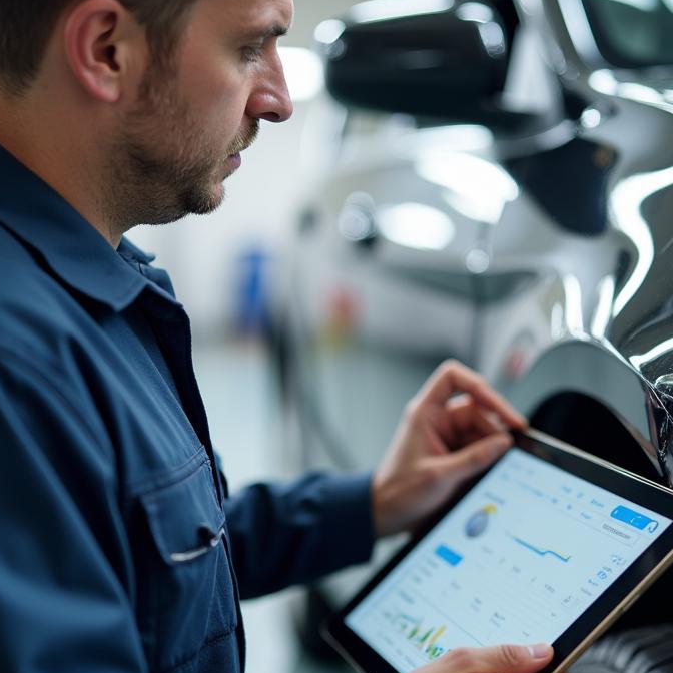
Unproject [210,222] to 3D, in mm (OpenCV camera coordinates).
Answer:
(-940, -849, 8277)

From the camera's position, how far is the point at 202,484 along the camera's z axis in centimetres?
91

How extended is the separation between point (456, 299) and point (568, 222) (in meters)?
0.31

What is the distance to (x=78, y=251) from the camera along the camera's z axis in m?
0.89

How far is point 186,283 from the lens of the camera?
8.19 m

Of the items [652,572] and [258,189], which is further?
[258,189]

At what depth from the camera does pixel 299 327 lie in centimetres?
242

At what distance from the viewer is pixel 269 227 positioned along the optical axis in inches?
330

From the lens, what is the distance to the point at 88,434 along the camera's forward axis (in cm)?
77

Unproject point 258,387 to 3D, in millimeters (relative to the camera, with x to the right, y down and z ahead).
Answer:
(-405, 264, 5740)

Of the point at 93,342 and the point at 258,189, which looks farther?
the point at 258,189

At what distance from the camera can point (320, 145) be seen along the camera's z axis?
9.18ft

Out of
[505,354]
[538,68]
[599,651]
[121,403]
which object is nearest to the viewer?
[121,403]

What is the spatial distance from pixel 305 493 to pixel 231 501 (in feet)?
0.30

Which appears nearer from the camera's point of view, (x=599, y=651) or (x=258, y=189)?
(x=599, y=651)

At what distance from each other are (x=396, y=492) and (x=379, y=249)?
615 mm

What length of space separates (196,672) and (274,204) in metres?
7.65

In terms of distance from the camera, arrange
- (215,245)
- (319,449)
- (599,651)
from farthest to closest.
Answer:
1. (215,245)
2. (319,449)
3. (599,651)

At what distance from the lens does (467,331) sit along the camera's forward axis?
4.72 ft

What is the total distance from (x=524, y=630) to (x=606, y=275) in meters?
0.34

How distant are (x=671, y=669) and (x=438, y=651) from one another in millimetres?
207

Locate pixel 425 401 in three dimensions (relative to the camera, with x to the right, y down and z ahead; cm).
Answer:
(11, 8, 136)

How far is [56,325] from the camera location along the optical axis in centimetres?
78
